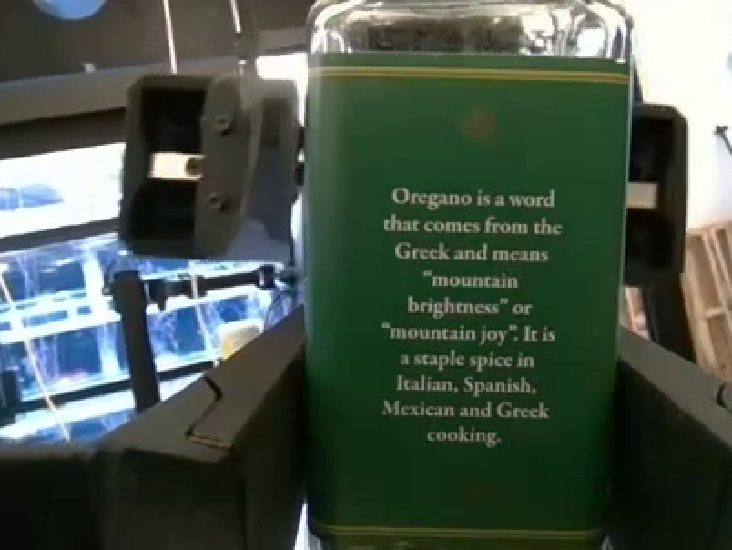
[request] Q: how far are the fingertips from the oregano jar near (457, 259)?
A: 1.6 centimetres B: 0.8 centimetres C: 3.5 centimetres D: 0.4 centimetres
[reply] C: 3.5 centimetres
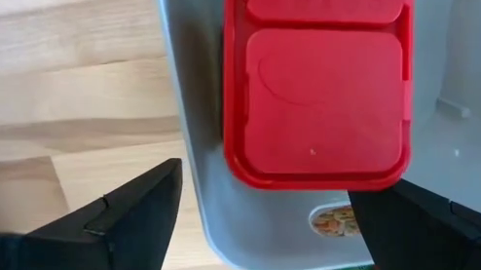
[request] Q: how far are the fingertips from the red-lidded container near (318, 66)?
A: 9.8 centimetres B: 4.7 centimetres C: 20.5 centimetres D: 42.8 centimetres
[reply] B: 4.7 centimetres
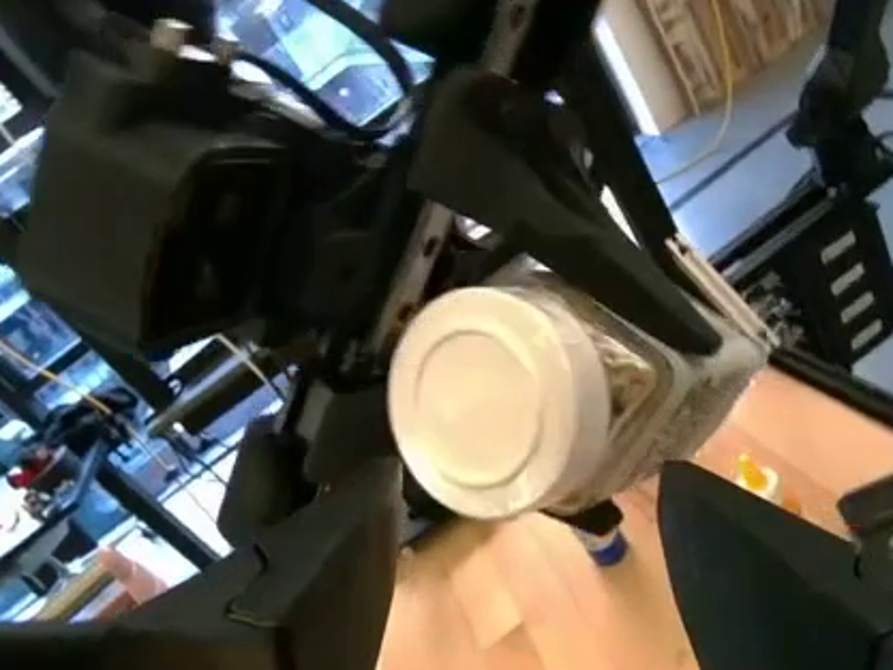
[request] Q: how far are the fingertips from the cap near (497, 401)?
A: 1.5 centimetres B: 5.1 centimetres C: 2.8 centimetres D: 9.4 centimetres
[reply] C: 2.8 centimetres
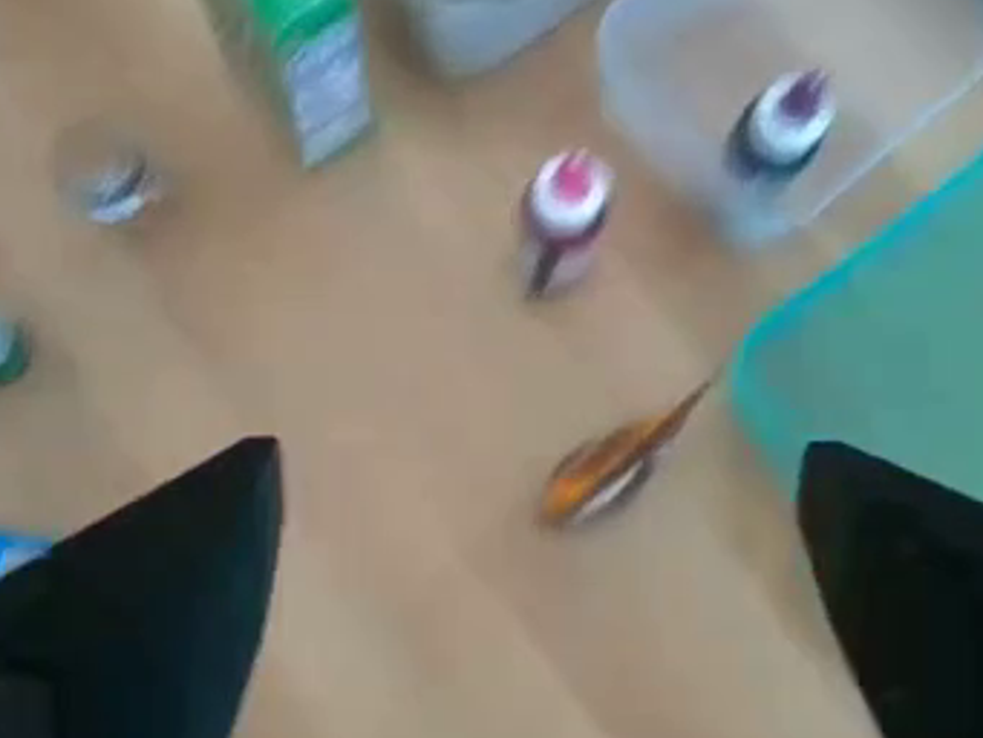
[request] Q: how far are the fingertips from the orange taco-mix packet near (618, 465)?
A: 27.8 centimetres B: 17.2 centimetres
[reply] A: 27.8 centimetres
